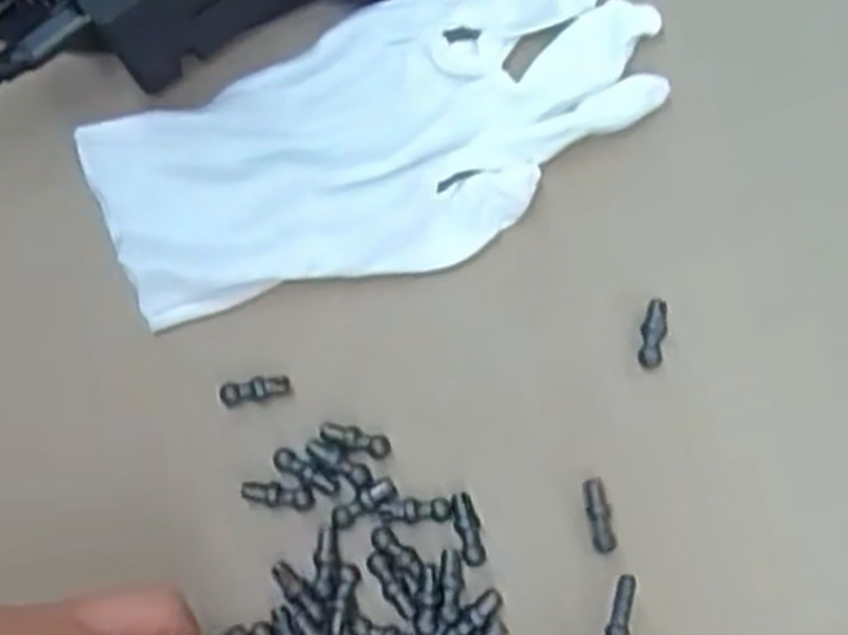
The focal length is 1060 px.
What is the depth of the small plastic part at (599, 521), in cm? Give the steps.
Edges: (590, 477), (608, 555)
Physical span ~ 2.3 cm
Apparent span = sqrt((608 - 590)**2 + (555 - 477)**2) = 80 px
Depth = focal length * physical span / apparent span = 1060 * 2.3 / 80 = 30.5 cm
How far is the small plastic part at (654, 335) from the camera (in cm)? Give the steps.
Edges: (656, 298), (650, 372)
Physical span ~ 2.2 cm
Apparent span = sqrt((656 - 650)**2 + (372 - 298)**2) = 74 px
Depth = focal length * physical span / apparent span = 1060 * 2.2 / 74 = 31.5 cm
